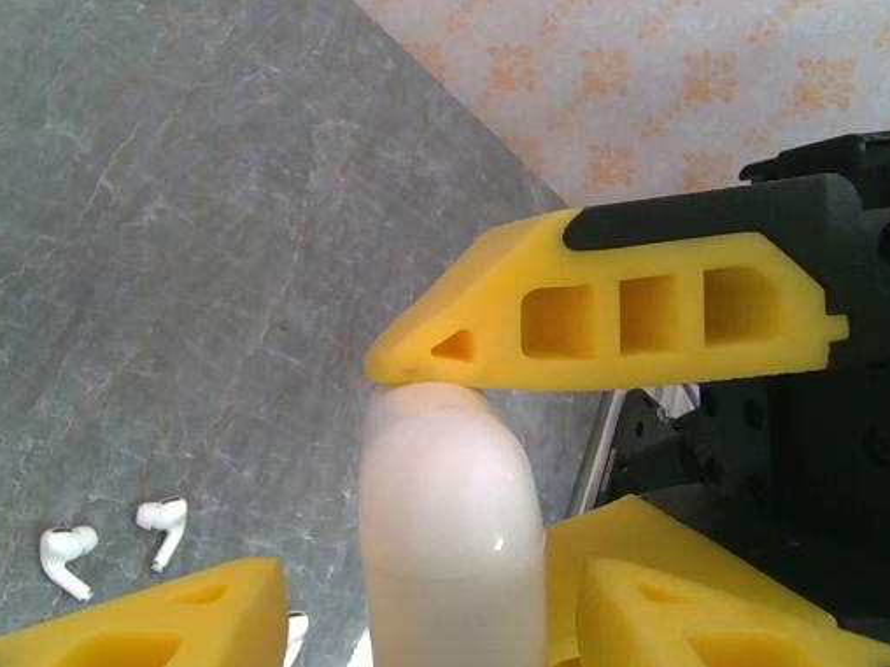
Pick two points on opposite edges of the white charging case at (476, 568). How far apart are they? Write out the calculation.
Actual span ≈ 2.0 cm
Opposite edges: (363, 568), (543, 568)
Span in the image = 543 − 363 = 180 px
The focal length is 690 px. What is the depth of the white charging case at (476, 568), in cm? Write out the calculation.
Depth = focal length × actual span ÷ span in the image = 690 × 2.0 ÷ 180 = 7.7 cm
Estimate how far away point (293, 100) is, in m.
0.529
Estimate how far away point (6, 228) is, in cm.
35.1
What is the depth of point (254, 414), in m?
0.380
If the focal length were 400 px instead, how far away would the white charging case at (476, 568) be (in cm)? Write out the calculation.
Depth = focal length × actual span ÷ span in the image = 400 × 2.0 ÷ 180 = 4.4 cm
